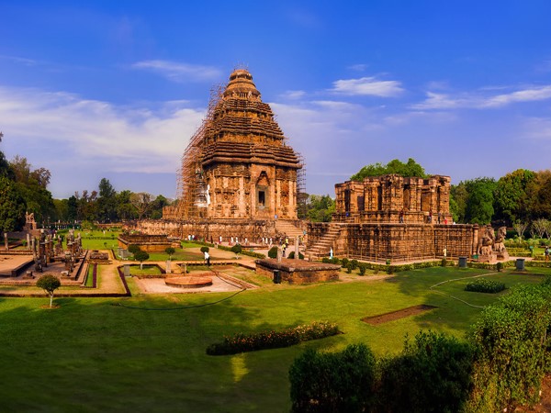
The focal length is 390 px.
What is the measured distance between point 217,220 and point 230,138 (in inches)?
571

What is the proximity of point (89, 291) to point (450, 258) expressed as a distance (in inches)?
1125

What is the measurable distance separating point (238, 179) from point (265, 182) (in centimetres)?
484

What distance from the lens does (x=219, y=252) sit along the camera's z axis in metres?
38.1

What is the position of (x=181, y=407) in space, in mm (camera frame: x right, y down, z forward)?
(-1764, 3758, 7285)

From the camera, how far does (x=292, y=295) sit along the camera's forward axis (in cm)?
1855

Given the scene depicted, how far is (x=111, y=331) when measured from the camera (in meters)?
11.8

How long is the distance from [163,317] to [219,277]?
32.8ft

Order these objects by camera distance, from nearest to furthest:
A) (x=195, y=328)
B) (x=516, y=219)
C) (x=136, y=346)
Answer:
1. (x=136, y=346)
2. (x=195, y=328)
3. (x=516, y=219)

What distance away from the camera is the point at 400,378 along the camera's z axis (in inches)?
267

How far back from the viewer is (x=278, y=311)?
50.7 ft

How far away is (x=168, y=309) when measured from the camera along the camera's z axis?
15081 millimetres

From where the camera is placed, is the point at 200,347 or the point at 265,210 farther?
the point at 265,210

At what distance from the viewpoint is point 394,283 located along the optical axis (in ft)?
73.1

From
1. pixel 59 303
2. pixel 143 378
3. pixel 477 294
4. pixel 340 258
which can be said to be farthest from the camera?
pixel 340 258

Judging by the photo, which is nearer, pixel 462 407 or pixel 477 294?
pixel 462 407

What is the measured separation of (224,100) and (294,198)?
20824mm

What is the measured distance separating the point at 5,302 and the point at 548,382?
17.5 metres

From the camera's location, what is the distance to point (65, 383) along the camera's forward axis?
8.02 m

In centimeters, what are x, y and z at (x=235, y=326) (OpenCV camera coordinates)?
(-135, 405, 1319)

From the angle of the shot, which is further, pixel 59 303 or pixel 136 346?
pixel 59 303

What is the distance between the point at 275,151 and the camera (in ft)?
213

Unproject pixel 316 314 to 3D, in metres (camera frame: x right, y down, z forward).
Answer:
(1.57, 4.14, 15.02)
